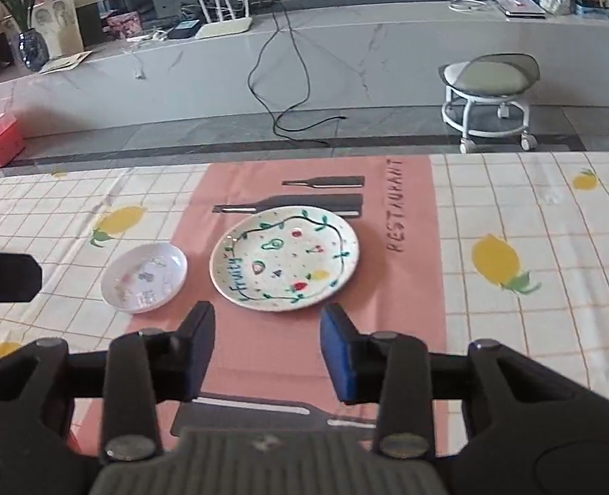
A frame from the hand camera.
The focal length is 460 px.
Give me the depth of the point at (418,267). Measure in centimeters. 43.8
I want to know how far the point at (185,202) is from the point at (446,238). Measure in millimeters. 317
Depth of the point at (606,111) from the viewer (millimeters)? 1337
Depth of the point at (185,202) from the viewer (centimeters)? 57.3
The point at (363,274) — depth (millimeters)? 442
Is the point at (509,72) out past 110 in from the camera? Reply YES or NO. NO
